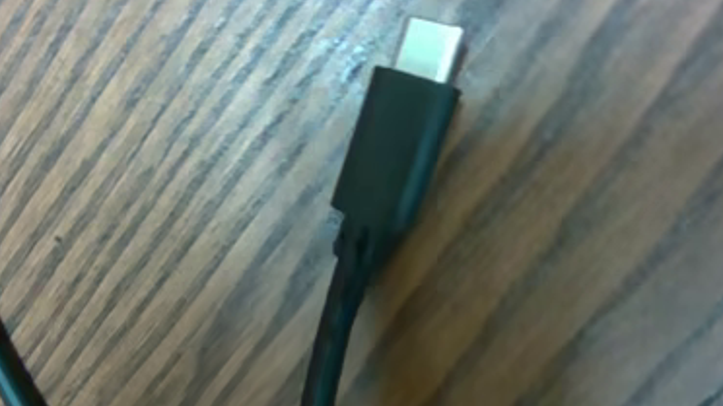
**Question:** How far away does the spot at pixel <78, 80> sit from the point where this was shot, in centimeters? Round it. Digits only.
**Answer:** 10

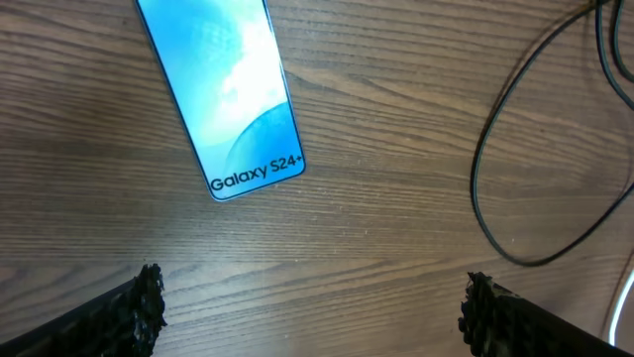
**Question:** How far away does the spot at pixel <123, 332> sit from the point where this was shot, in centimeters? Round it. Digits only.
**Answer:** 8

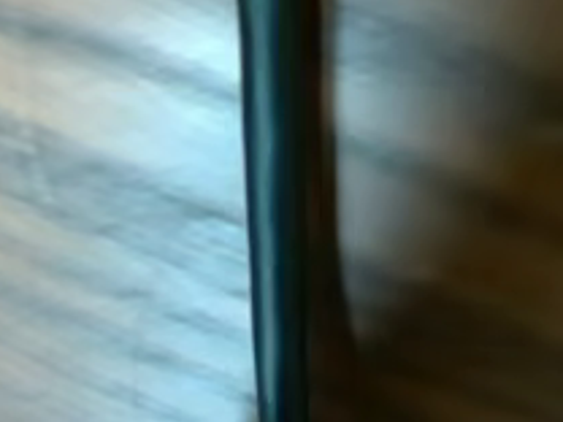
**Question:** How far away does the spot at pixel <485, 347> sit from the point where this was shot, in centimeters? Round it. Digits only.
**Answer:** 7

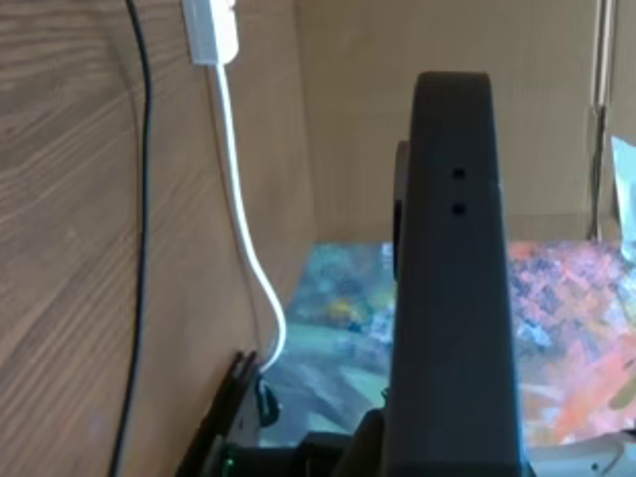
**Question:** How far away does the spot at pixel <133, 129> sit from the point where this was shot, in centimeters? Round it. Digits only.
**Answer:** 48

